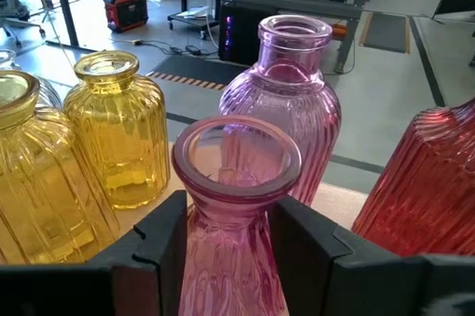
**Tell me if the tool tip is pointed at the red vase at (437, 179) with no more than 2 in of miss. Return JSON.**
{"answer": false}

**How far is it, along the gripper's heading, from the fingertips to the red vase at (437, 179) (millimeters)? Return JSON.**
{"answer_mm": 20}

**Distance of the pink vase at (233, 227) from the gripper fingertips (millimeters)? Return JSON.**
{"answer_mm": 18}

